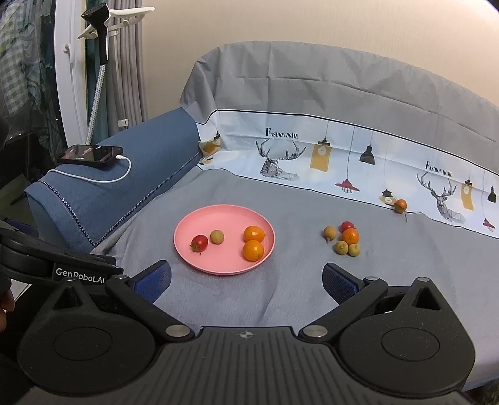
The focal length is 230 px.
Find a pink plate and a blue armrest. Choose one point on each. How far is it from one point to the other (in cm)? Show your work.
Pink plate: at (218, 261), depth ≈ 41.5 cm
Blue armrest: at (109, 190), depth ≈ 39.9 cm
Offset in the image plane ≈ 25.4 cm
Depth offset = 41.5 − 39.9 = 1.6 cm
Straight-line distance = √(offset in the image plane² + depth offset²) = √(25.4² + 1.6²) = 25.5 cm
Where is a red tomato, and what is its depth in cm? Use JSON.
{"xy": [199, 242], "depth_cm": 42.4}
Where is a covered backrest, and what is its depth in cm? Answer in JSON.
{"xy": [343, 103], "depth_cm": 65.5}
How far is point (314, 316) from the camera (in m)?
0.327
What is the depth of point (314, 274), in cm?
39.9
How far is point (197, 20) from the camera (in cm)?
76.8
